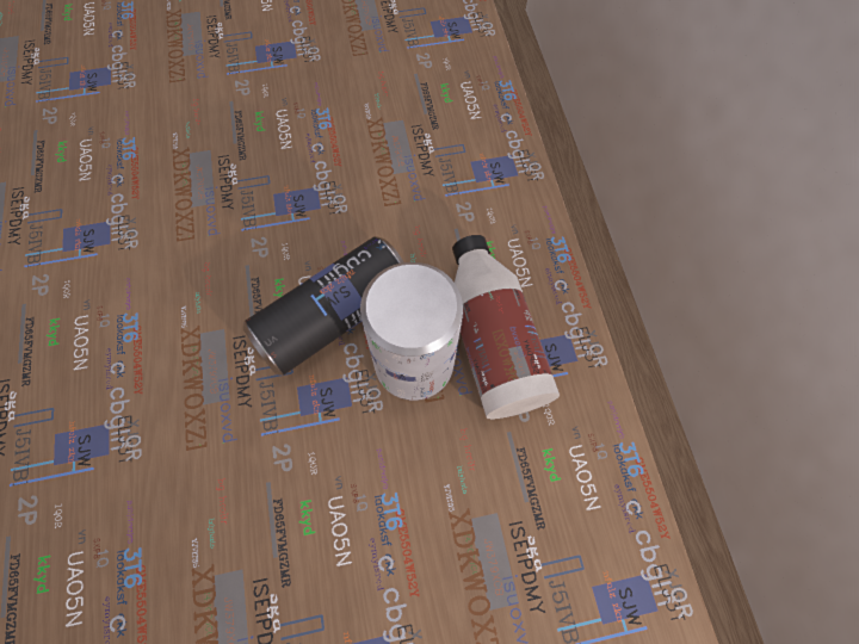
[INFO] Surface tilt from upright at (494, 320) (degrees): 77°
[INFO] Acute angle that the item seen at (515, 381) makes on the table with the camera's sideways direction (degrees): 75°
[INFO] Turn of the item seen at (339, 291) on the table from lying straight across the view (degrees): 38°
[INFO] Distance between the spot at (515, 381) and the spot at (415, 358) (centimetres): 9.1 cm
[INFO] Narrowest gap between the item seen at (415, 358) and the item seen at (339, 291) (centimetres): 1.6 cm
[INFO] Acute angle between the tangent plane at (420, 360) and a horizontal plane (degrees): 89°
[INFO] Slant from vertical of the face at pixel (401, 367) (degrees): 0°
